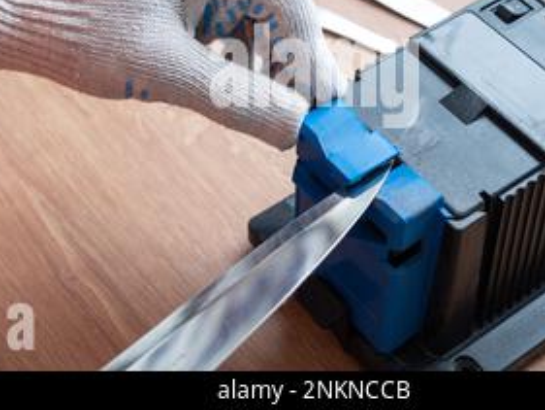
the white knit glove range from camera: 88.2 centimetres.
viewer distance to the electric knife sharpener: 84.4 centimetres.
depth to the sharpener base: 91.3 centimetres.
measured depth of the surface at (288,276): 84.0 centimetres.
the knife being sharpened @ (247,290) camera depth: 83.8 centimetres.
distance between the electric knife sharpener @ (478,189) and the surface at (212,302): 14.0 centimetres.
